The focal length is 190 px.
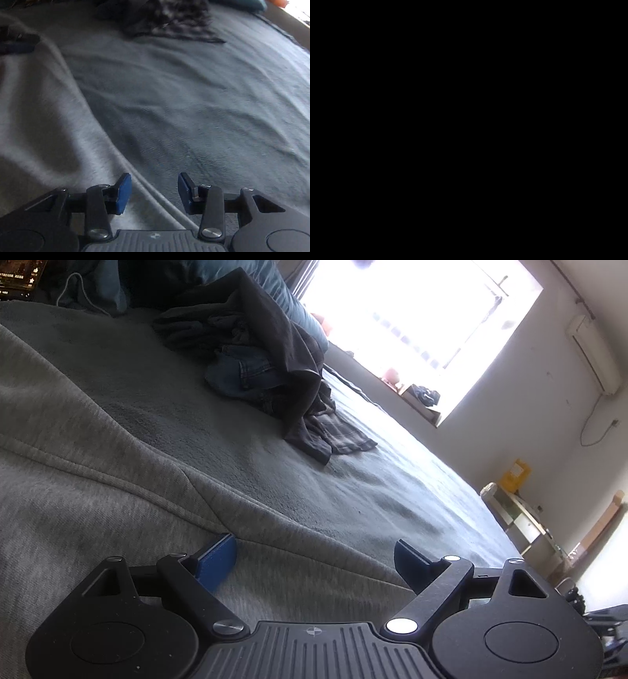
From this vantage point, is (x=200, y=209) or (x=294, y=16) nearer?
(x=200, y=209)

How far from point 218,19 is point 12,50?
705mm

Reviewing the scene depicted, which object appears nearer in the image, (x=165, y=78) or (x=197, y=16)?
(x=165, y=78)

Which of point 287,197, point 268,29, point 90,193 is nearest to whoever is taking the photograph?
point 90,193

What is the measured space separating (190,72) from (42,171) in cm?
30.7

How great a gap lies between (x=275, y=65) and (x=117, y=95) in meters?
0.519

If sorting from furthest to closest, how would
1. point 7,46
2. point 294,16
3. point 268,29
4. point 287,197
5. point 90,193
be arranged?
point 294,16
point 268,29
point 7,46
point 287,197
point 90,193

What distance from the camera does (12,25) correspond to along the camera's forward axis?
333 mm

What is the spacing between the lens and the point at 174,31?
0.486 metres

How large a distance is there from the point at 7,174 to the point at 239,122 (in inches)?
12.76

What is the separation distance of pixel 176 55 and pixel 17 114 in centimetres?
32.5

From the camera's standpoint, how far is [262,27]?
2.740 feet

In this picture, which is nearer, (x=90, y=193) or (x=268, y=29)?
(x=90, y=193)

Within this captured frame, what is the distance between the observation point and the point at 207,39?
19.43 inches

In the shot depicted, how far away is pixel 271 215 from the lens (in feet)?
0.201

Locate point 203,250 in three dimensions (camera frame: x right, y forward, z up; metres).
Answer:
(0.015, 0.050, -0.038)

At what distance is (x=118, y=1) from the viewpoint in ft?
1.428

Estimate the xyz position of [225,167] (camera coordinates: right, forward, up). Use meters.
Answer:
(0.091, 0.239, -0.054)

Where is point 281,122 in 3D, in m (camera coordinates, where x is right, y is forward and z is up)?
(0.251, 0.330, 0.007)

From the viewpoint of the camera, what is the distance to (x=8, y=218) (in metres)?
0.054

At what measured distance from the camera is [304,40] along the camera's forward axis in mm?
1306

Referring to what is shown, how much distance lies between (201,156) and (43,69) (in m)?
0.266

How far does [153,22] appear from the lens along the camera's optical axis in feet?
1.604
